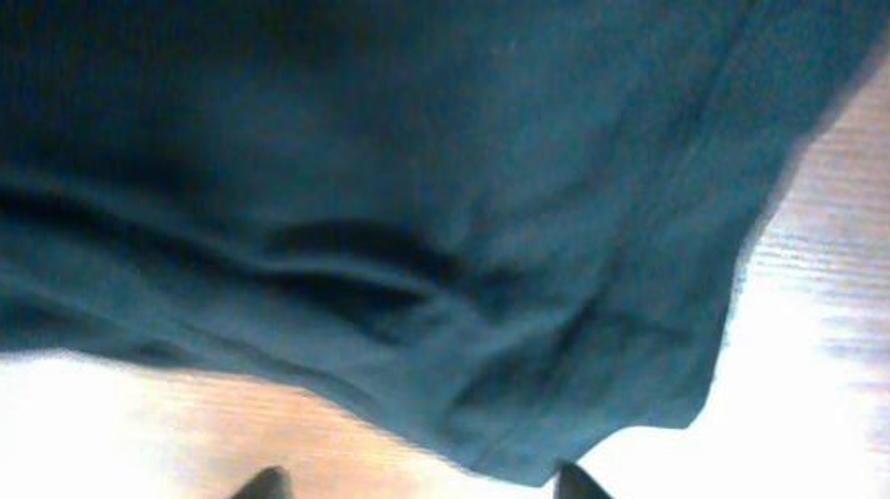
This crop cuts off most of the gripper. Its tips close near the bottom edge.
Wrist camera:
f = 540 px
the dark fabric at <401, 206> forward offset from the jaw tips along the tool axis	2 inches
